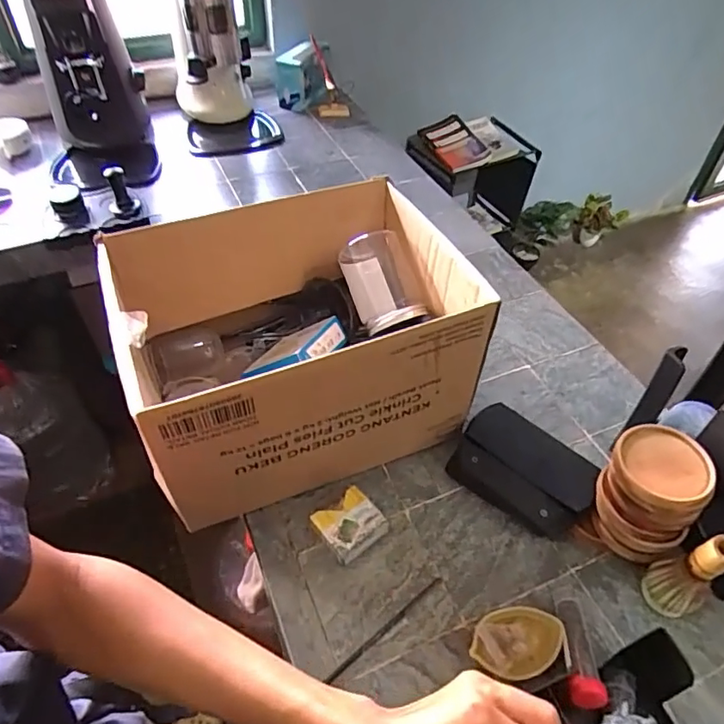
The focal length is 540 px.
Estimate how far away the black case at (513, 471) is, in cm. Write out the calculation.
Endpoints: (464, 431), (587, 511)
Actual size ≈ 19.5 cm
Apparent size = sqrt((587 - 464)^2 + (511 - 431)^2) = 147 px
Distance from the camera = focal length * actual size / apparent size = 540 * 19.5 / 147 = 71.6 cm
